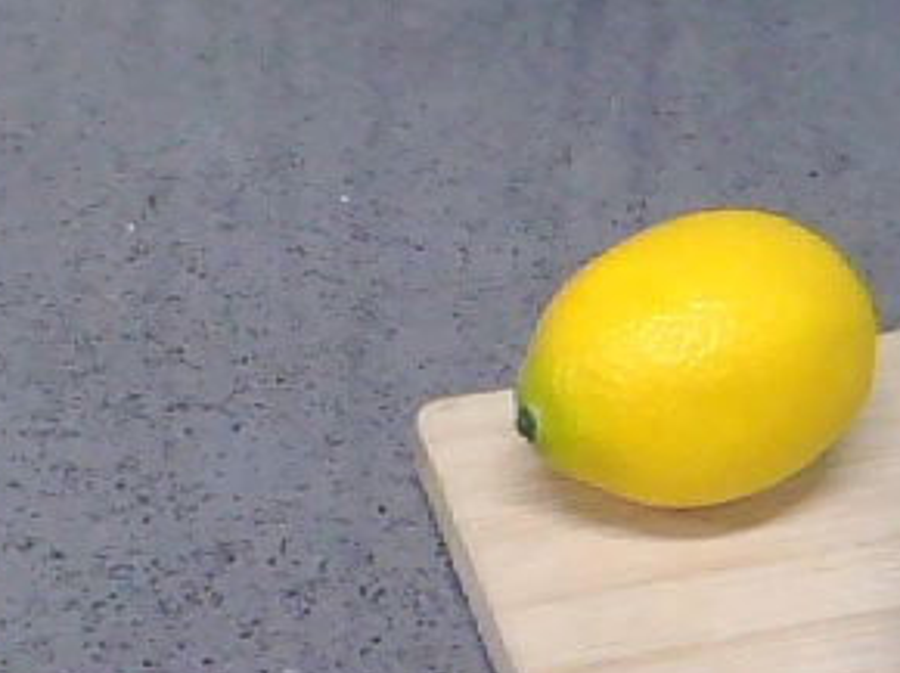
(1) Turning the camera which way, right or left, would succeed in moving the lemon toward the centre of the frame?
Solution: right
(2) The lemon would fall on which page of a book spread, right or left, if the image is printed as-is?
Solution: right
